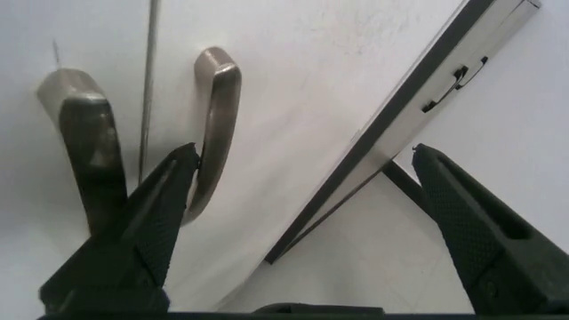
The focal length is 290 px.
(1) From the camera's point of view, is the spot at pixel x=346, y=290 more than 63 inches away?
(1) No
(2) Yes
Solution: 1
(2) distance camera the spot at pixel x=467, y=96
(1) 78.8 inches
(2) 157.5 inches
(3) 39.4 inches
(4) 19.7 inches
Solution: 3
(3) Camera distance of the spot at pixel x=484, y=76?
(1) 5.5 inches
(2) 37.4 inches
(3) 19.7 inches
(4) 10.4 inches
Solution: 2
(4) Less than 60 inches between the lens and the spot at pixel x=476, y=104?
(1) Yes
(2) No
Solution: 1
